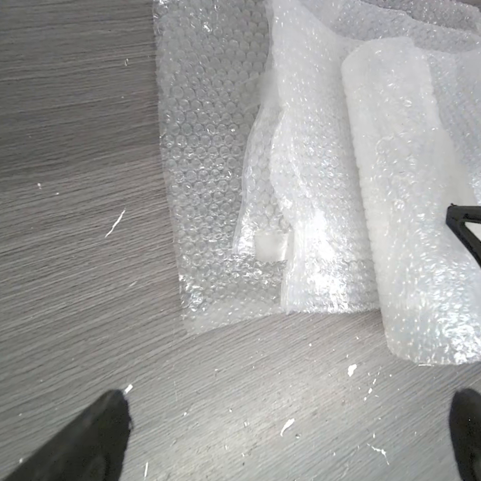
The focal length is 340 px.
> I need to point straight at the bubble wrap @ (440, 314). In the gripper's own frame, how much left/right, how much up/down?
right 13 cm, down 10 cm
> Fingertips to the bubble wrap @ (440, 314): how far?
about 22 cm
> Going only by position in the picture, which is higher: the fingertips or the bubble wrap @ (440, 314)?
the bubble wrap @ (440, 314)
